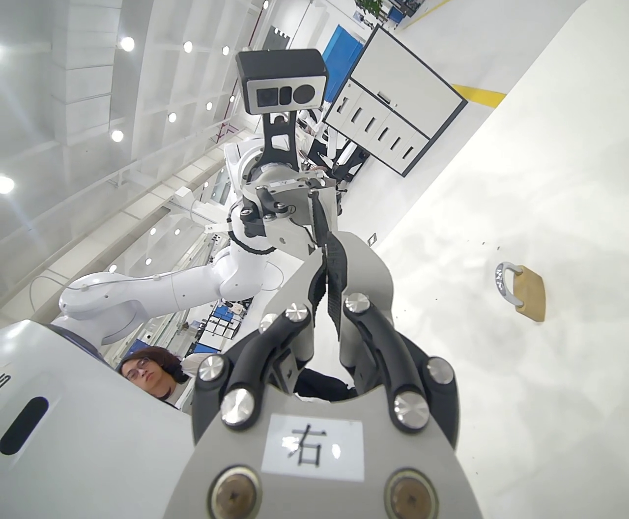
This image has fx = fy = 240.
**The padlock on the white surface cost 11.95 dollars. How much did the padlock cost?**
The padlock cost 11.95 dollars.

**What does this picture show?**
A robot gripper is seen up close beside a white surface with a padlock on it, with another robot arm, a person and a bright indoor workspace in the background.

**The padlock at x=523, y=291: less than 0.3 m from camera?**
yes

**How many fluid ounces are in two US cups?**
There are 16 US fluid ounces in two US cups.

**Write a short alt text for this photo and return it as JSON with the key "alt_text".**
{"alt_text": "View from a robot's wrist camera showing a gripper, a white robot arm and a padlock on a white surface"}

